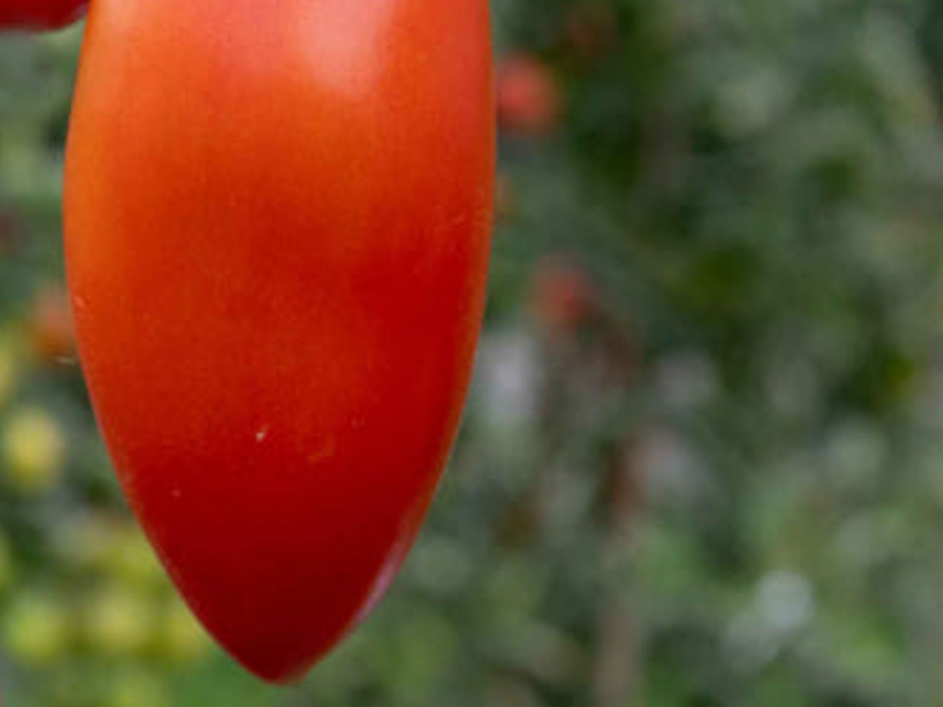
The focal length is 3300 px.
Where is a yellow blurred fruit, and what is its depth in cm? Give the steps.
Location: (32, 449)
Edge pixels: (29, 406), (32, 488)
Size in the image = √((32 - 29)² + (488 - 406)²) = 82 px
True size ≈ 3.8 cm
Distance from the camera = focal length · true size / size in the image = 3300 · 3.8 / 82 = 152.9 cm
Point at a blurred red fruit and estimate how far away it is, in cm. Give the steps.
Location: (52, 326)
Edge pixels: (49, 286), (52, 363)
Size in the image = √((52 - 49)² + (363 - 286)²) = 77 px
True size ≈ 3.6 cm
Distance from the camera = focal length · true size / size in the image = 3300 · 3.6 / 77 = 154.3 cm
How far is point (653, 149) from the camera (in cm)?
160.8
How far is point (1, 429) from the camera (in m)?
1.546
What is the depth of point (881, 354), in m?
1.700
